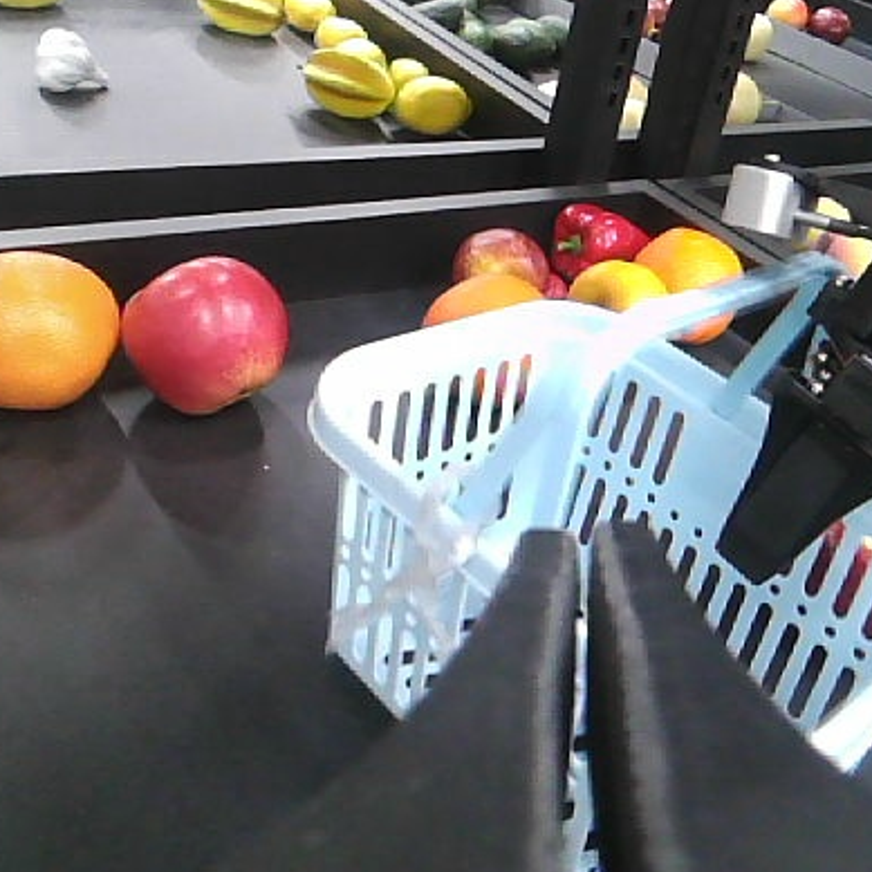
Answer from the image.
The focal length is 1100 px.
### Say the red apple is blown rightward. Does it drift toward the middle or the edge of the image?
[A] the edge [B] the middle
B

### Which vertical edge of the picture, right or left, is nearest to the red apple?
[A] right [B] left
B

